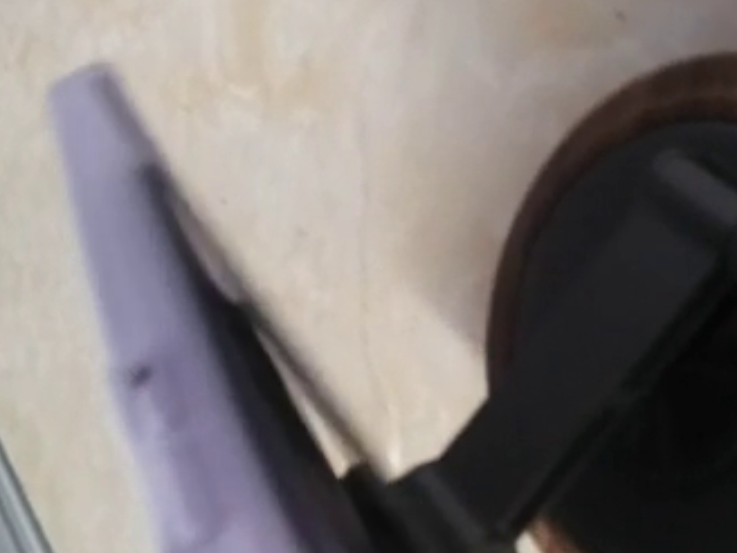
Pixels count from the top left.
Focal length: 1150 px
The distance from the camera to the spot at (565, 57) is two hundred three millimetres.
Of the spot at (558, 160) and the spot at (315, 122), nearest the camera position is the spot at (558, 160).
As the crow flies, the spot at (502, 464) to the spot at (558, 160) is sixty-six millimetres.
Of the spot at (524, 495) and the spot at (560, 16), the one farther from the camera is the spot at (560, 16).
The depth at the spot at (502, 464) is one hundred forty-six millimetres.
The camera is separated from the spot at (410, 142) by two hundred thirty-eight millimetres.
The distance of the spot at (410, 142) from the spot at (565, 57) is about forty-six millimetres.
